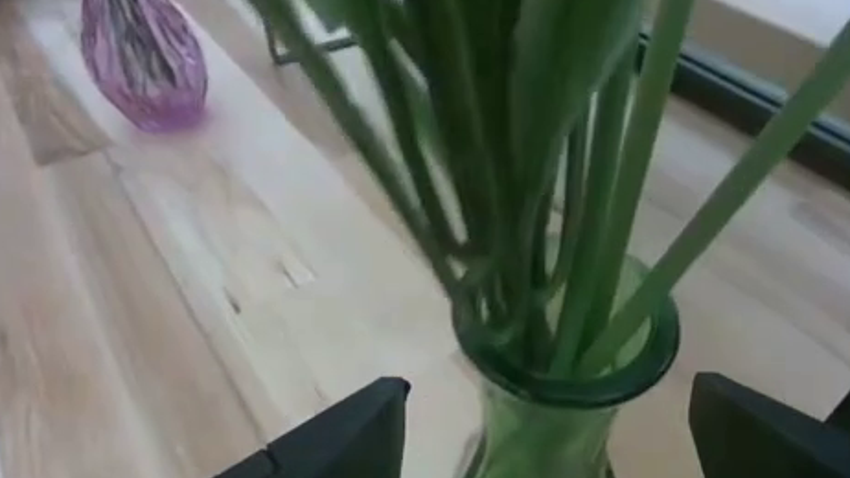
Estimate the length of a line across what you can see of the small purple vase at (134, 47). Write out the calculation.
True span ≈ 5.6 cm
Opposite edges: (90, 74), (182, 20)
Span in the image = √((182 - 90)² + (74 - 20)²) = 107 px
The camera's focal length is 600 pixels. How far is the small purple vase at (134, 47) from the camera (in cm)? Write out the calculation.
Depth = focal length · true span / span in the image = 600 · 5.6 / 107 = 31.4 cm
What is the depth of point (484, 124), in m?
0.07
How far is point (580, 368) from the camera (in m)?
0.09
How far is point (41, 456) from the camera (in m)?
0.21
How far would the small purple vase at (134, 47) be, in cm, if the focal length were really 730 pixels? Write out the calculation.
Depth = focal length · true span / span in the image = 730 · 5.6 / 107 = 38.2 cm
